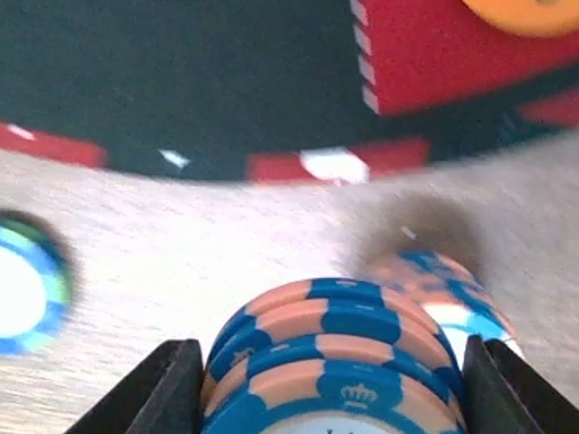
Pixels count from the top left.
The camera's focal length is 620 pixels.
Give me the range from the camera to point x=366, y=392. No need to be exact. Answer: Approximately 0.08 m
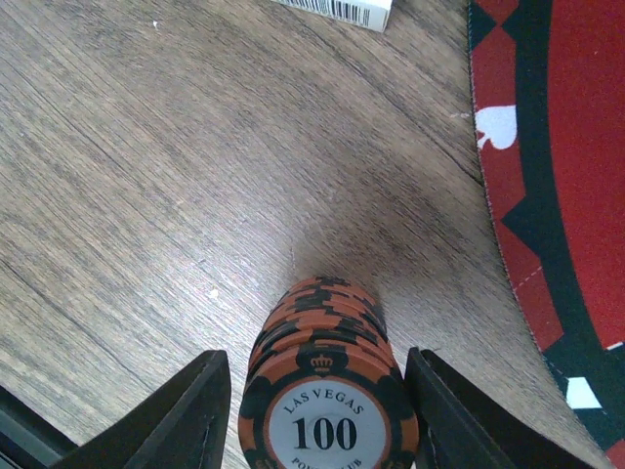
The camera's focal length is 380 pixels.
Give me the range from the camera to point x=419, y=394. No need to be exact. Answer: Approximately 0.08 m
